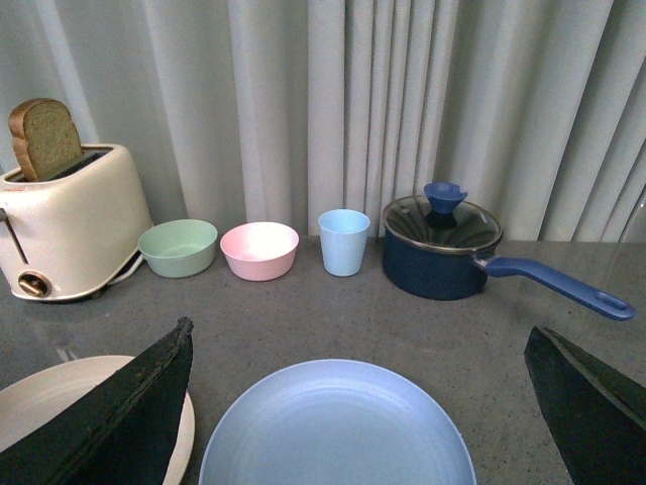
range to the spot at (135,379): 8 centimetres
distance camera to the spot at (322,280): 60 centimetres
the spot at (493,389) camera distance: 43 centimetres
